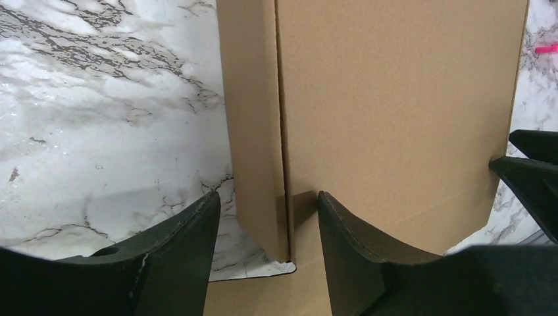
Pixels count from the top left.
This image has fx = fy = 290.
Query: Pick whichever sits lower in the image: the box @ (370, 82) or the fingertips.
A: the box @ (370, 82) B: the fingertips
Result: B
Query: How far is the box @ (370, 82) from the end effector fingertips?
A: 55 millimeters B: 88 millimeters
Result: B
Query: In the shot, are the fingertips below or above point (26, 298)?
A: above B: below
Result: A
